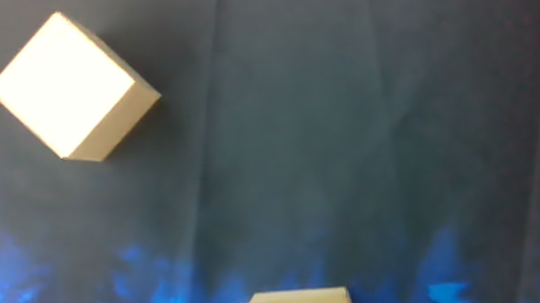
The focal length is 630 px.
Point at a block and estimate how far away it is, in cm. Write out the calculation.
Position in the image: (65, 86)
Endpoints: (24, 48), (123, 137)
Span in the image = √((123 − 24)² + (137 − 48)²) = 133 px
Real span ≈ 7.9 cm
Depth = focal length × real span ÷ span in the image = 630 × 7.9 ÷ 133 = 37.4 cm
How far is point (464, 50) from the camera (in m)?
0.409
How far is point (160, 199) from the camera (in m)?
0.422
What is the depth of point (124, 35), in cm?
42.0
